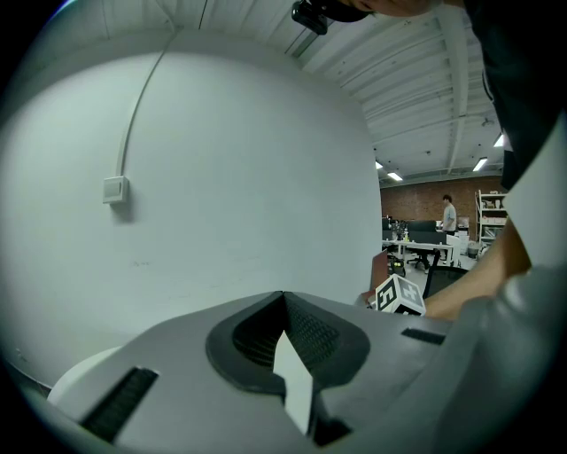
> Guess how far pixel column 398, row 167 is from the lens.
About 3.491 m from the camera.
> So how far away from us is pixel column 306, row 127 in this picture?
Pixel column 306, row 127 sits about 0.736 m away.
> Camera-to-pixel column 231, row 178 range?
0.516 m or so.
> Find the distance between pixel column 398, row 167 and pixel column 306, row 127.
It's about 4.834 m.
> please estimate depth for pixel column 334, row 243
Roughly 0.867 m.
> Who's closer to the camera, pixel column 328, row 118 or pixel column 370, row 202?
I'd say pixel column 328, row 118.
